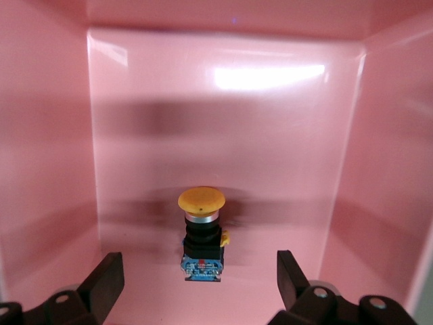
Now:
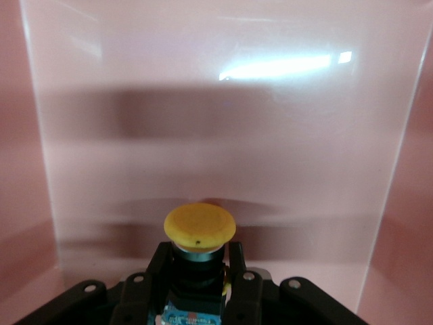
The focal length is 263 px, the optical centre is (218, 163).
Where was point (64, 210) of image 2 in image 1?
[104, 190]
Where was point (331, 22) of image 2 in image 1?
[296, 59]
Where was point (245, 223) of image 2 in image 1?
[238, 199]
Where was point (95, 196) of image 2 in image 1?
[128, 178]
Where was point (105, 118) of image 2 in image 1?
[139, 122]
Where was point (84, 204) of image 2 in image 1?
[120, 185]
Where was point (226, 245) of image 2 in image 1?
[224, 215]
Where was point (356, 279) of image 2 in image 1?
[320, 242]
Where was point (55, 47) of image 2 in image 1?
[106, 72]
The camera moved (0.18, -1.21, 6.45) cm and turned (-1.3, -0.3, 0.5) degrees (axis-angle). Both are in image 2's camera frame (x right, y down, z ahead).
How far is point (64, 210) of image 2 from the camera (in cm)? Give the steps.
Match in image 1: (104, 190)
Lens distortion: small
Without the rotation = (104, 190) rotated by (1.3, 0.3, -0.5) degrees = (106, 185)
Shift in x = 106 − 64 = 42 px
Pixels from centre = 106 − 218 = -112 px
Depth = (focal length × move right − pixels from centre × move ahead) ÷ shift = (263 × 0.18 − (-112) × 6.45) ÷ 42 = (47.34 − (-722.4)) ÷ 42 = 769.74 ÷ 42 = 18.3 cm
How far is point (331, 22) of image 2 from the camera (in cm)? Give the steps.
Match in image 1: (296, 59)
Lens distortion: small
Without the rotation = (296, 59) rotated by (1.3, 0.3, -0.5) degrees = (297, 51)
Shift in x = 297 − 331 = -34 px
Pixels from centre = 297 − 218 = 79 px
Depth = (focal length × move right − pixels from centre × move ahead) ÷ shift = (263 × 0.18 − 79 × 6.45) ÷ (-34) = (47.34 − 509.55) ÷ (-34) = -462.21 ÷ (-34) = 13.6 cm
